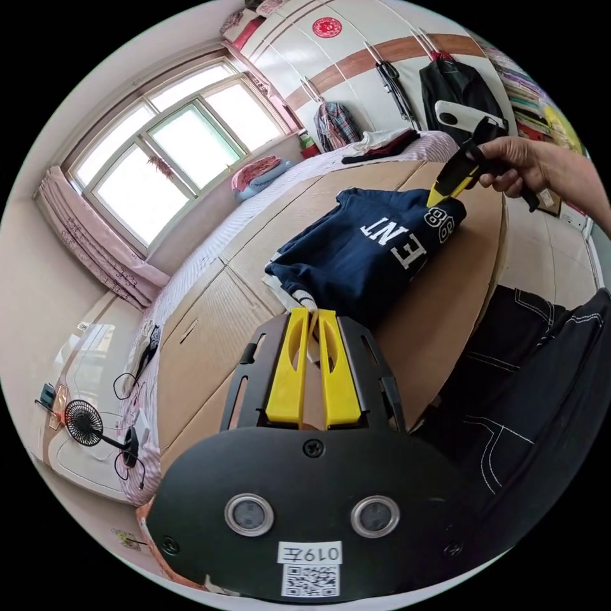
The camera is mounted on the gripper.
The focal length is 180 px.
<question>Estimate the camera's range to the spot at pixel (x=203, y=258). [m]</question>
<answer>1.4</answer>
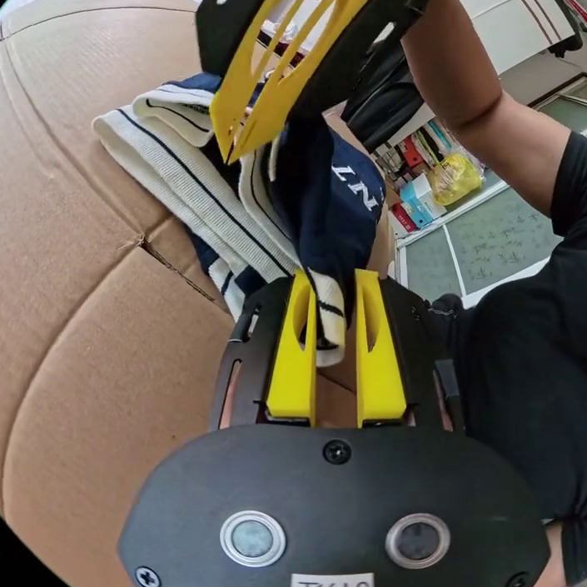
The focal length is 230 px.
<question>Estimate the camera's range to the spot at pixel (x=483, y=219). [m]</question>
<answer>1.5</answer>
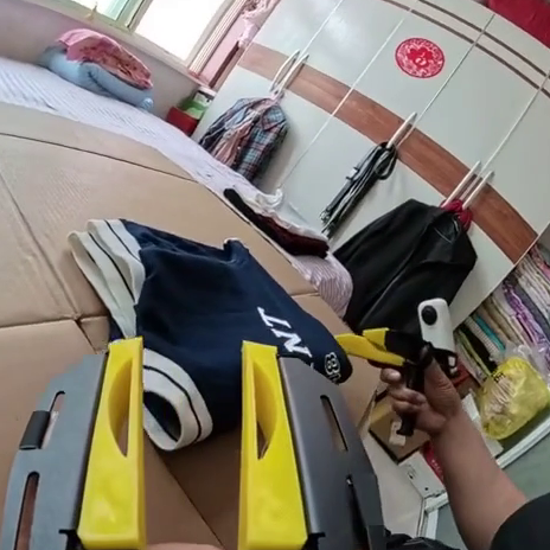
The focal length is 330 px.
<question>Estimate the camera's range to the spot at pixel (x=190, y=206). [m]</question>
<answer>0.9</answer>
